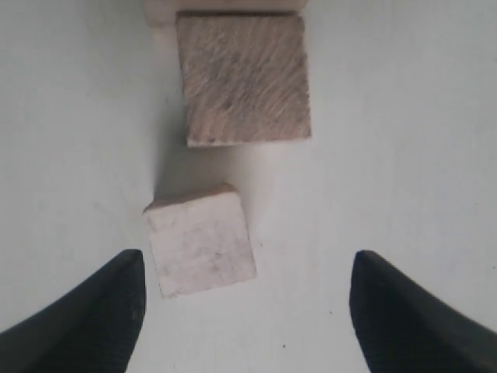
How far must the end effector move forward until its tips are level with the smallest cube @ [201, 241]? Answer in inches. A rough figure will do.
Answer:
Around 1 in to go.
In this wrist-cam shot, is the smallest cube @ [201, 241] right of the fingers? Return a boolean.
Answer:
False
